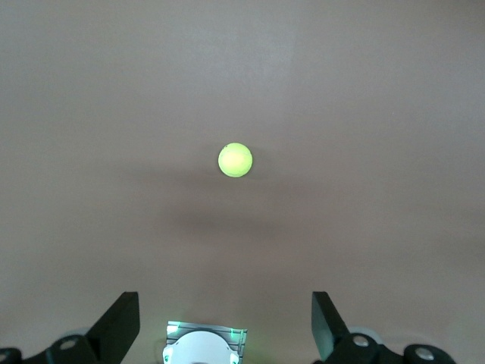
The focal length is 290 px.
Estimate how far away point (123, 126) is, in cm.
57.0
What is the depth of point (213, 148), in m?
0.587
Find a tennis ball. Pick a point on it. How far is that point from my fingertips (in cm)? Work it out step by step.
Where the fingertips would meet: at (226, 296), depth ≈ 16.4 cm
Tennis ball: at (235, 155), depth ≈ 55.0 cm
Forward = object depth - fingertip depth = 55.0 - 16.4 = 38.6 cm
Right of the fingertips ≈ -0.8 cm
Down from the fingertips ≈ -11.7 cm
Straight-line distance = √(forward² + right² + down²) = √(38.6² + (-0.8)² + (-11.7)²) = 40.3 cm
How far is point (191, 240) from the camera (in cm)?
64.1
